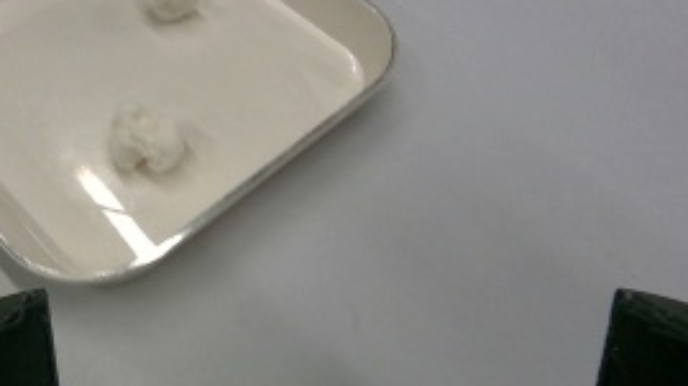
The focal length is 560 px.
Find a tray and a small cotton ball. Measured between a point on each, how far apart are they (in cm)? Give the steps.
Tray: at (3, 49), depth ~ 20.9 cm
Small cotton ball: at (147, 146), depth ~ 17.3 cm
Gap across the image ~ 7.7 cm
Depth gap = 20.9 - 17.3 = 3.6 cm
Total distance = sqrt(gap across the image**2 + depth gap**2) = sqrt(7.7**2 + 3.6**2) = 8.5 cm
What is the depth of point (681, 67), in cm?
21.9
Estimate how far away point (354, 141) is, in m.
0.196
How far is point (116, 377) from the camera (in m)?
0.154
